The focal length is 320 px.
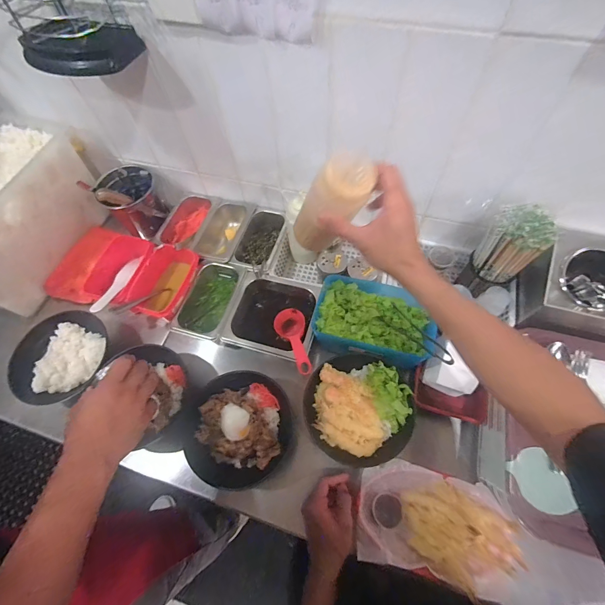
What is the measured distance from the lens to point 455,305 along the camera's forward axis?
36.0 cm

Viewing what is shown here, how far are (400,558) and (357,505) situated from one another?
94 millimetres

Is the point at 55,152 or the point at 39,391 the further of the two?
the point at 55,152

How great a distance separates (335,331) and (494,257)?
30.8 cm

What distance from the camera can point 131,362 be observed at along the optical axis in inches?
18.08

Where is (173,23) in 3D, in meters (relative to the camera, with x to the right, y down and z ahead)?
(-0.192, -0.413, 0.479)

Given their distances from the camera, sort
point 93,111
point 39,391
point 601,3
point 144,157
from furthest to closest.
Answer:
point 144,157, point 93,111, point 39,391, point 601,3

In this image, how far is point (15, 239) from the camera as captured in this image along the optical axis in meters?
0.662

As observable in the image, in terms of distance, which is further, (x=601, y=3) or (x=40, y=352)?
(x=40, y=352)

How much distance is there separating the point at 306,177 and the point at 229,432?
0.494 metres

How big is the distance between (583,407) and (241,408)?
46.0 centimetres

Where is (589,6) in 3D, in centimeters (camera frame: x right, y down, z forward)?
(29.8, -30.8, 33.6)

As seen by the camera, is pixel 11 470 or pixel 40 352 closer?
pixel 40 352

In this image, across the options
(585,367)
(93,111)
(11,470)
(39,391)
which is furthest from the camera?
(11,470)

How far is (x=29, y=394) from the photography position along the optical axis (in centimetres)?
60.3

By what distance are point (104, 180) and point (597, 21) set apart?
2.858 feet

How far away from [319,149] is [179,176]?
37.0 centimetres

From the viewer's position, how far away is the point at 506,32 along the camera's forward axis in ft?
1.219

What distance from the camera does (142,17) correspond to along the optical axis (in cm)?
48.6

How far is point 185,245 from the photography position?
736 millimetres

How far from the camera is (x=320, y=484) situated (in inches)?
20.75

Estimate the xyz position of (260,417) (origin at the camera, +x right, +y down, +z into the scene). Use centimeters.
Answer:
(-7.3, 20.0, 56.3)

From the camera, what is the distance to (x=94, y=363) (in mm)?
637
